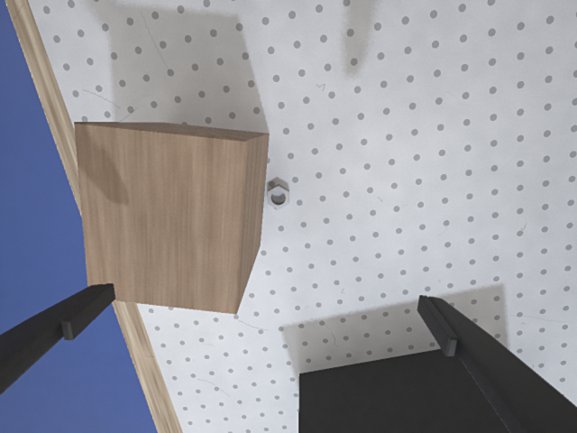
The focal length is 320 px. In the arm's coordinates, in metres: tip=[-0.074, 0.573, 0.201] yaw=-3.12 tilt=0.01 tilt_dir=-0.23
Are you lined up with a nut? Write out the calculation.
Nut: pixel (275, 203)
Spot straight below the gripper: (284, 206)
Offset right in the image ~ -0.006 m
Offset up in the image ~ 0.003 m
Image right, in the arm's axes = (cos(yaw), sin(yaw)) = (cos(-3.12), sin(-3.12)) = (-1.000, -0.022)
Image up, in the arm's axes = (-sin(yaw), cos(yaw)) = (0.022, -1.000)
Move = offset right * image right + offset up * image up = -0.006 * (-1.000, -0.022) + 0.003 * (0.022, -1.000) = (0.006, -0.003) m
Goal = tip + move = (-0.074, 0.573) + (0.006, -0.003) = (-0.068, 0.570) m
Length of the move = sqrt(0.006**2 + (-0.003)**2) = 0.007 m
Lined up (within 0.02 m)? 0.007 < 0.02, so yes
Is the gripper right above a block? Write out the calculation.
Block: pixel (171, 211)
Spot straight below the gripper: (284, 206)
Offset right in the image ~ -0.039 m
Offset up in the image ~ 0.017 m
Image right, in the arm's axes = (cos(yaw), sin(yaw)) = (cos(-3.12), sin(-3.12)) = (-1.000, -0.022)
Image up, in the arm's axes = (-sin(yaw), cos(yaw)) = (0.022, -1.000)
Move = offset right * image right + offset up * image up = -0.039 * (-1.000, -0.022) + 0.017 * (0.022, -1.000) = (0.039, -0.016) m
Goal = tip + move = (-0.074, 0.573) + (0.039, -0.016) = (-0.035, 0.557) m
Length of the move = sqrt(0.039**2 + (-0.016)**2) = 0.042 m
Lined up (within 0.02 m)? 0.042 >= 0.02, so no
